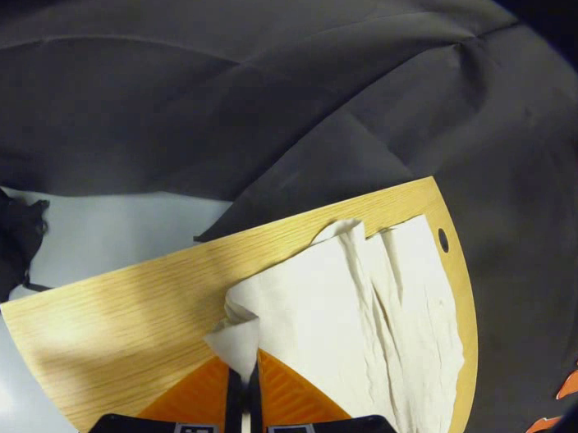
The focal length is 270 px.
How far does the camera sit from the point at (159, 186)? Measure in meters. ~0.69 meters
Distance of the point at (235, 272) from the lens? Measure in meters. ~0.16 meters
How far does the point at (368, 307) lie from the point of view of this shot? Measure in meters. ~0.22 meters
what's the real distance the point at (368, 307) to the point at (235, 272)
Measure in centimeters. ~13 centimeters
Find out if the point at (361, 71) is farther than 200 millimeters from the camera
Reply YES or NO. YES
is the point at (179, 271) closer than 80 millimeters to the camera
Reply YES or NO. NO
